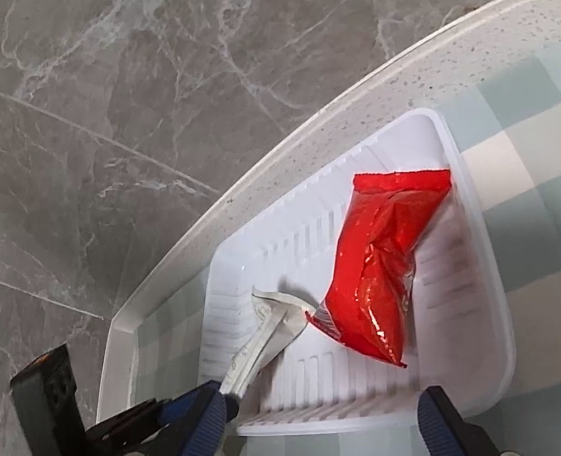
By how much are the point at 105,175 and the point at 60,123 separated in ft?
0.258

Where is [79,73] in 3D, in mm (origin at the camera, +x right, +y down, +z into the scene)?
(-162, -134, 226)

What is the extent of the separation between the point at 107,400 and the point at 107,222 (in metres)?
0.371

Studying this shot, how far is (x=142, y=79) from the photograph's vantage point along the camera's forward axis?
240mm

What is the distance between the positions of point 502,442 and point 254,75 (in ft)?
0.907

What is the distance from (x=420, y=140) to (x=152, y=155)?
0.230m

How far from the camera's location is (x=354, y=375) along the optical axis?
0.197m

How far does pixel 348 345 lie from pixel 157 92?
0.769 feet

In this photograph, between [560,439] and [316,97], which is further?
[316,97]

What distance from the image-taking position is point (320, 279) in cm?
26.5

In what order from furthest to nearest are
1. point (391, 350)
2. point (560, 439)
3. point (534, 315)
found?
1. point (391, 350)
2. point (534, 315)
3. point (560, 439)

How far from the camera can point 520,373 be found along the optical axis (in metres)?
0.121

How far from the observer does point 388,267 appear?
17.5cm

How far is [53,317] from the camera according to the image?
55.4 centimetres

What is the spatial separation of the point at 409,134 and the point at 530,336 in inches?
6.02

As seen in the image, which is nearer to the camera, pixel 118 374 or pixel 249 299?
pixel 249 299

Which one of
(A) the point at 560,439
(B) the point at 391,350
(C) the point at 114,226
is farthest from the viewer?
(C) the point at 114,226

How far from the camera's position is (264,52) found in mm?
226

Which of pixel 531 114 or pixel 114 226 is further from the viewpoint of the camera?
pixel 114 226

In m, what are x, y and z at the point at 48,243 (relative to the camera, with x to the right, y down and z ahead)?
(-0.333, 0.003, 0.416)

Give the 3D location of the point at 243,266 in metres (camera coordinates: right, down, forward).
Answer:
(-0.039, 0.040, 0.362)

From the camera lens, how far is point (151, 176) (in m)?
0.327

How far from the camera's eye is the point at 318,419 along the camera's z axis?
173 millimetres
